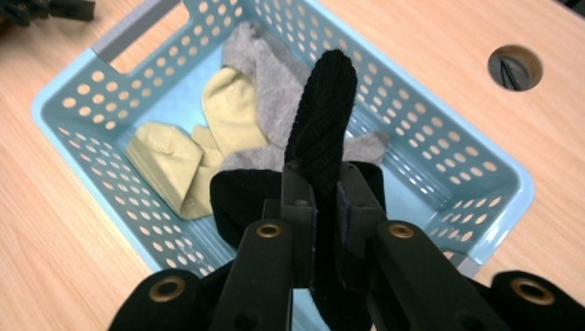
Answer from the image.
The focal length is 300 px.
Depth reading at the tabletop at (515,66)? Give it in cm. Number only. 29.3
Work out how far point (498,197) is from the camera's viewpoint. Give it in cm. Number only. 19.5
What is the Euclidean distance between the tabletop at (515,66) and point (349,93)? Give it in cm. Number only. 29.6
